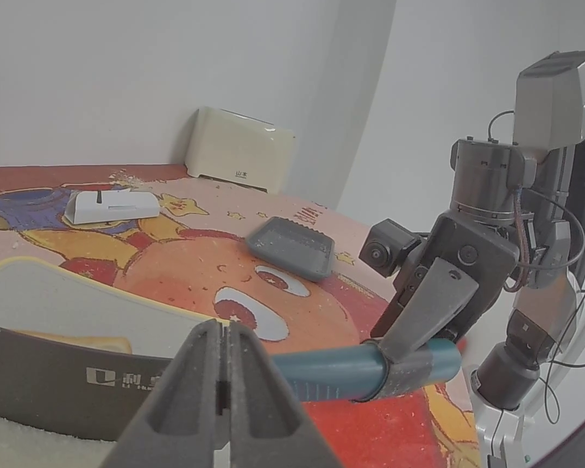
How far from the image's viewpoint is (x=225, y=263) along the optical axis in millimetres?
296

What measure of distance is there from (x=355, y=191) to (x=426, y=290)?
1261 millimetres

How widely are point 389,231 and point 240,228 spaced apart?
0.805ft

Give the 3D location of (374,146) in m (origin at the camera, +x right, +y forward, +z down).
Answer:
(0.388, 1.272, -0.386)

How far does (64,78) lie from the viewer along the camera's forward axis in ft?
0.925

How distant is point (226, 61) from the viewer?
2.039 ft

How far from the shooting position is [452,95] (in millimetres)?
1117

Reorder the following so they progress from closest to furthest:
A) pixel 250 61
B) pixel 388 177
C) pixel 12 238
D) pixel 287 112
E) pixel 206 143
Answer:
pixel 12 238, pixel 206 143, pixel 250 61, pixel 287 112, pixel 388 177

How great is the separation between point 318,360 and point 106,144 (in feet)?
1.676

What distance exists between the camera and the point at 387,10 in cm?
105.3

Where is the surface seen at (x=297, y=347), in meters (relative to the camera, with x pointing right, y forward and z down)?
(0.007, 0.221, 0.089)

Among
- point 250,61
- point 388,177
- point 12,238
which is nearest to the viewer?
point 12,238

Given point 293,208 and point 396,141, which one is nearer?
point 293,208

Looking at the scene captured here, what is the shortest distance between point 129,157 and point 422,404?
57.9cm

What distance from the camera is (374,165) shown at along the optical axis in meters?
1.297

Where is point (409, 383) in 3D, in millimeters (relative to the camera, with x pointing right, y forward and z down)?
(55, 124, 68)

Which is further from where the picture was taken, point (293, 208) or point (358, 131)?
point (358, 131)

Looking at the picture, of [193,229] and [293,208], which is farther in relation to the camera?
[293,208]

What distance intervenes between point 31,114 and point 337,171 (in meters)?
1.244

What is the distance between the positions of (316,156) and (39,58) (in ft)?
4.049

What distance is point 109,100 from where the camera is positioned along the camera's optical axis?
0.378 meters

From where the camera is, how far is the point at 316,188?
1.413 metres

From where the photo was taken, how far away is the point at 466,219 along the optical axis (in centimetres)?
17.1
